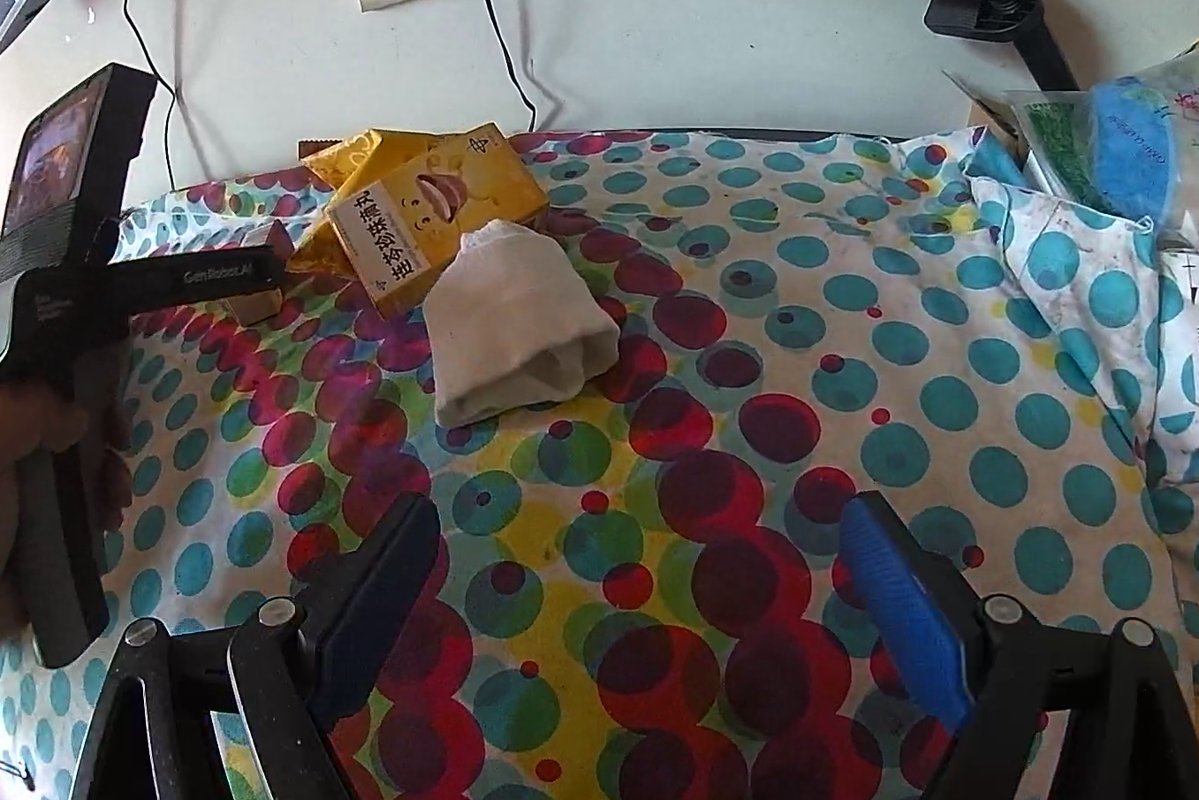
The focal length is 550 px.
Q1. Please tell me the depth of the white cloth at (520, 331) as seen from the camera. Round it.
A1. The white cloth at (520, 331) sits about 17 centimeters away.

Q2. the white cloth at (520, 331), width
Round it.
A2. Approximately 6 centimeters.

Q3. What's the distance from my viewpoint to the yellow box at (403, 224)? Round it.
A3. Roughly 21 centimeters.

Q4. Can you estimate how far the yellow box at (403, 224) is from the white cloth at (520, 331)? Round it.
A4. The distance is about 8 centimeters.

